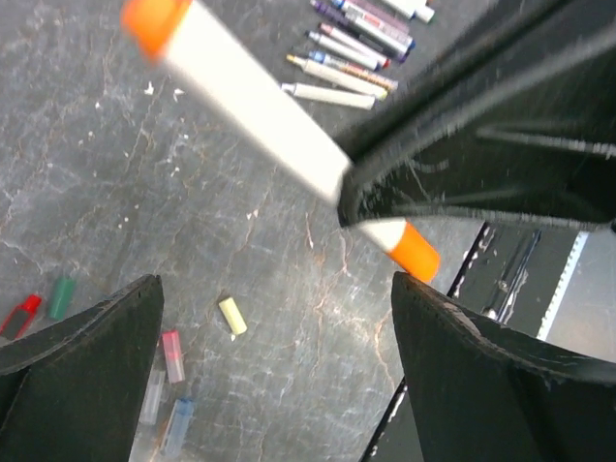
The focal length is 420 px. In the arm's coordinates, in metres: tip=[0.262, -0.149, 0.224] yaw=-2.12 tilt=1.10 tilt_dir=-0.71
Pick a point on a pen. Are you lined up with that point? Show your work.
Pen: at (338, 47)
Going straight down, the gripper lands at: (203, 302)
Offset right in the picture ≈ 0.133 m
Offset up in the picture ≈ 0.260 m
Picture right, in the arm's axes = (cos(yaw), sin(yaw)) = (cos(-2.12), sin(-2.12)) = (-0.522, -0.853)
Picture up, in the arm's axes = (-sin(yaw), cos(yaw)) = (0.853, -0.522)
Move = offset right × picture right + offset up × picture up = 0.133 × (-0.522, -0.853) + 0.260 × (0.853, -0.522) = (0.152, -0.249) m
Goal = tip + move = (0.262, -0.149) + (0.152, -0.249) = (0.414, -0.398) m
Length of the move = √(0.152² + (-0.249)²) = 0.292 m
Lined up (within 0.02 m)? 0.292 ≥ 0.02, so no
